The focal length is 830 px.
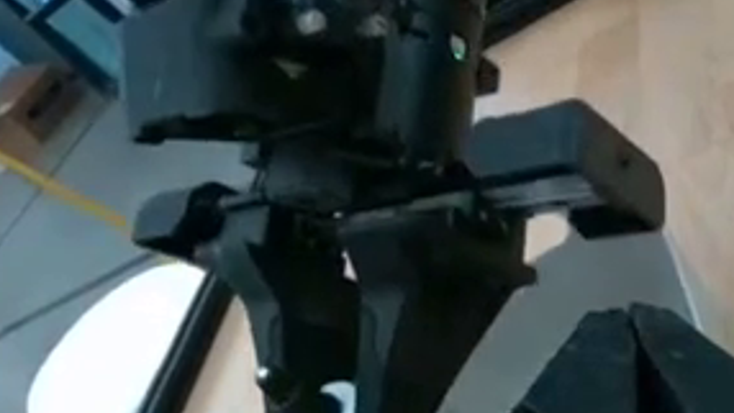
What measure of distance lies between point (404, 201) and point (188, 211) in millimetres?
80

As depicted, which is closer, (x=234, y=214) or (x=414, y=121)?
(x=414, y=121)

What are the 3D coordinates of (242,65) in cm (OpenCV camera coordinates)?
(-2.9, -3.5, 21.5)

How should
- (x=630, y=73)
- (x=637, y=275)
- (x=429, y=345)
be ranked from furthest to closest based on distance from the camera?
(x=630, y=73)
(x=637, y=275)
(x=429, y=345)

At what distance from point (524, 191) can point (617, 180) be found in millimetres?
24

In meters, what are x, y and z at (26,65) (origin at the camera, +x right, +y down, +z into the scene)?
(-2.222, -0.955, 6.133)

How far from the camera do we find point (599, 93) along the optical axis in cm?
49.4

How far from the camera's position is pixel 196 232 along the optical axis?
29.0cm

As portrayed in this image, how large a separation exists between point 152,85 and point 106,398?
119.4 cm

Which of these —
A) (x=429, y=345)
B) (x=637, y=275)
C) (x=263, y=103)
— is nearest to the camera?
(x=263, y=103)

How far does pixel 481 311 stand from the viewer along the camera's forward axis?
24.6cm

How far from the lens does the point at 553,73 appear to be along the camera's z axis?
55.2 centimetres

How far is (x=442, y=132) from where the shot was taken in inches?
9.44

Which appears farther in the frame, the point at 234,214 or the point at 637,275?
the point at 637,275

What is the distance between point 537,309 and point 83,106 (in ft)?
21.362

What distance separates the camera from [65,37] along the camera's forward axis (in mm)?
5896

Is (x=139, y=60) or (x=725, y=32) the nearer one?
(x=139, y=60)

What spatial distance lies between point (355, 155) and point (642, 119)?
251 mm

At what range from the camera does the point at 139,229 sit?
0.301 m

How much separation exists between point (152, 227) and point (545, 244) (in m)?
0.168

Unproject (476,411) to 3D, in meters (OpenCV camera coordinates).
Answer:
(0.049, 0.091, 0.371)

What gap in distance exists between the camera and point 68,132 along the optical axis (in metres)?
6.316

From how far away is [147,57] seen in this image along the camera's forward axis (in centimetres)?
23.1
